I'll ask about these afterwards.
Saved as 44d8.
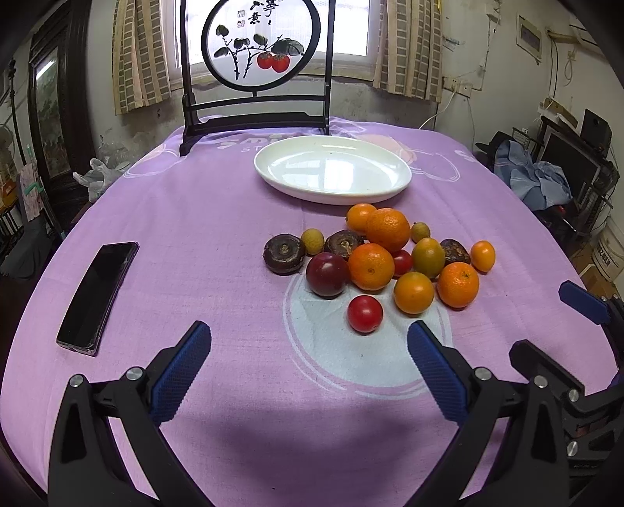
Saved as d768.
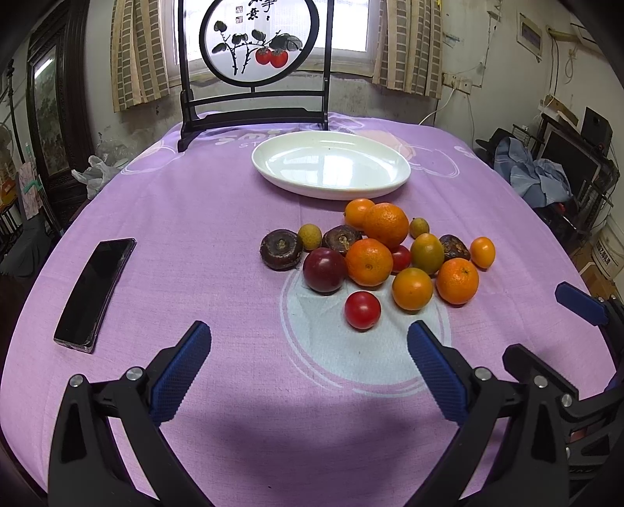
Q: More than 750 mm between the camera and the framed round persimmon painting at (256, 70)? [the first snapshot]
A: no
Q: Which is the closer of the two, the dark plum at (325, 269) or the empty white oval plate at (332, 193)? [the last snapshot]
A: the dark plum
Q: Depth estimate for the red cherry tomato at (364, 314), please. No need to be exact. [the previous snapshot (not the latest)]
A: 182 mm
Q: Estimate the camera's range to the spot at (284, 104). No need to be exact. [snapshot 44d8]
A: 1006 mm
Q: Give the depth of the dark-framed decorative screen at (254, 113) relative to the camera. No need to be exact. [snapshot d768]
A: 502 mm
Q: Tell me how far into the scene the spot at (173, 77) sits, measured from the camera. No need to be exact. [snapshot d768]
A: 807 mm
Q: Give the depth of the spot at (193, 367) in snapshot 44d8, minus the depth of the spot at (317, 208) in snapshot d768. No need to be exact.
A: -218 mm
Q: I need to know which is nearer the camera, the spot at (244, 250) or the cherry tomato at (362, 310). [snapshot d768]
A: the cherry tomato at (362, 310)
